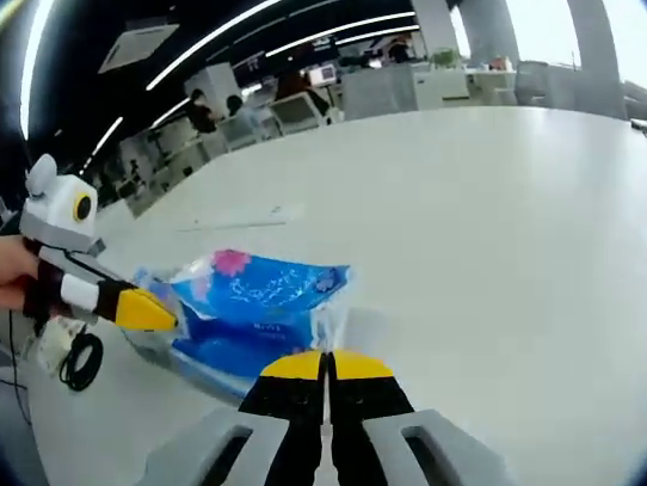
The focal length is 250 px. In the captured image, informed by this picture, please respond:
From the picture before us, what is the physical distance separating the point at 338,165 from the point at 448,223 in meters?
0.276

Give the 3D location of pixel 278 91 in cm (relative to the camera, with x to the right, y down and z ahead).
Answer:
(-41.1, -139.9, 200.8)

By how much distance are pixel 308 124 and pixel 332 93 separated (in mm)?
959

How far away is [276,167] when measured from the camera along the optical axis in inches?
22.66

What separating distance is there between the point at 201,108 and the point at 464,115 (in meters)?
3.403

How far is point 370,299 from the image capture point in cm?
19.9

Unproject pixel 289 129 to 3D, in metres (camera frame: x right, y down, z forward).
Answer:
(-0.333, -1.117, 2.298)

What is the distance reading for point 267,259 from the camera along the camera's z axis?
20.0 centimetres

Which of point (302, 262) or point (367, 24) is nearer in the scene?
point (302, 262)

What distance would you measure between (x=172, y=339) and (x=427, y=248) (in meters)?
0.241

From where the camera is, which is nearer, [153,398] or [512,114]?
[153,398]

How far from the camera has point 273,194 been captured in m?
0.442

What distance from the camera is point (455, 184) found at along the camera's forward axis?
29.3 cm

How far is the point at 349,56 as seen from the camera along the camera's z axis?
14.510 ft

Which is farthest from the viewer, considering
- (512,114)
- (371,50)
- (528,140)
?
(371,50)

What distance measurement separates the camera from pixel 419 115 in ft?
2.073

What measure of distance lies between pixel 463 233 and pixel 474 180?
117 millimetres

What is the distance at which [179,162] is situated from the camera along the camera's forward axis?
4.057 meters

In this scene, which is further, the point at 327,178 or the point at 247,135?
the point at 247,135

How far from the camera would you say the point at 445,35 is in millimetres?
3319

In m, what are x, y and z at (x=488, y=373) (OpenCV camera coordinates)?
(0.103, 0.082, 0.117)

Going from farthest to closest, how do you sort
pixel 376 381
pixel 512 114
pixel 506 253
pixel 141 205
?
1. pixel 141 205
2. pixel 512 114
3. pixel 506 253
4. pixel 376 381

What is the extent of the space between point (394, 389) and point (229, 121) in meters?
3.083
